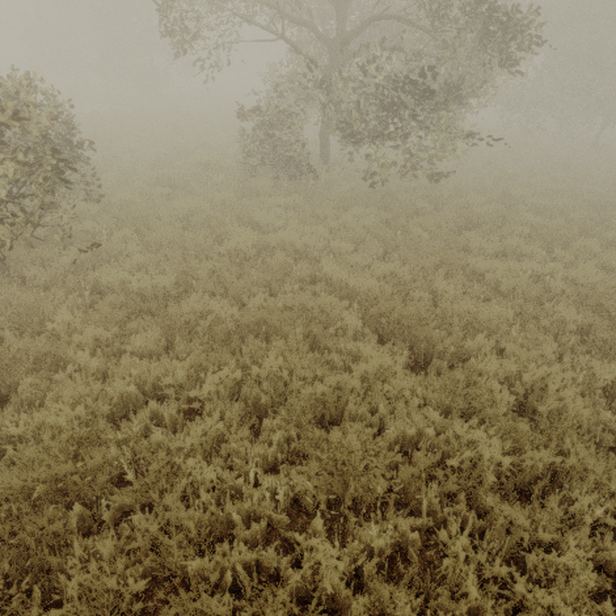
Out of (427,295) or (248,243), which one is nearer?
(427,295)

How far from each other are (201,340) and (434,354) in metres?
3.18

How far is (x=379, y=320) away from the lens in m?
6.44

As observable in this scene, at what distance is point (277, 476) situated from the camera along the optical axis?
3.95 meters

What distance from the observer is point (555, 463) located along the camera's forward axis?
4140 mm

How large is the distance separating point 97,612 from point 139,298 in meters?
4.44

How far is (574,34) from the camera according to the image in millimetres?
23744

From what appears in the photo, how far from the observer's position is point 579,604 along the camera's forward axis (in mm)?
2617

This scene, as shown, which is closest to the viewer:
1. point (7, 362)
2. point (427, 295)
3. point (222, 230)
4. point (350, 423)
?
point (350, 423)

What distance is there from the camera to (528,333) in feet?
19.7

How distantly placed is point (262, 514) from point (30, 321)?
4353mm

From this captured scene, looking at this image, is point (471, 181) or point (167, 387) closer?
point (167, 387)

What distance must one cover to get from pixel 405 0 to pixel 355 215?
10.8m

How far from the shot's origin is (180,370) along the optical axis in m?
4.64

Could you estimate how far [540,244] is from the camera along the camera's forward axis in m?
9.55

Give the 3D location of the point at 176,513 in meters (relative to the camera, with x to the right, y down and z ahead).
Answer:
(-0.98, 1.55, 3.23)

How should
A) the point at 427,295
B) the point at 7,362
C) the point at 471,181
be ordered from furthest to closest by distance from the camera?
the point at 471,181 > the point at 427,295 > the point at 7,362

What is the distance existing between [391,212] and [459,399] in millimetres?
7746

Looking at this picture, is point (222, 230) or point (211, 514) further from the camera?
point (222, 230)

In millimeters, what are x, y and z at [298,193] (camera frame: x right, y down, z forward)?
(-243, -3355, 12341)

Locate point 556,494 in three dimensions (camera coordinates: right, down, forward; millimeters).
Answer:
(2322, 1740, 3746)

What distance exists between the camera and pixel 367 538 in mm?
3359
